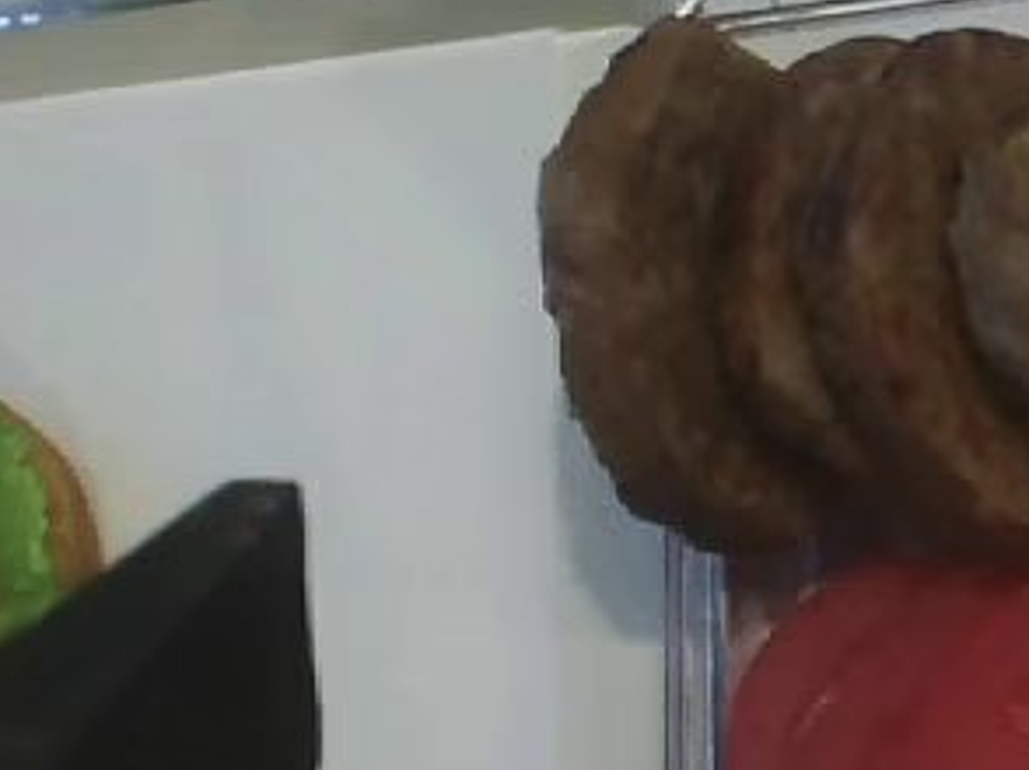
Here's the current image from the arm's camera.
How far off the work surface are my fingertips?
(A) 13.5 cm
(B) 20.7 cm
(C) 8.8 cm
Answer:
(B)
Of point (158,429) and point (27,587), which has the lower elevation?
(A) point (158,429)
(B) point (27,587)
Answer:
(A)
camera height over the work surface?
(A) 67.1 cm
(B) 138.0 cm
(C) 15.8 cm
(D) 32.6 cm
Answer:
(D)
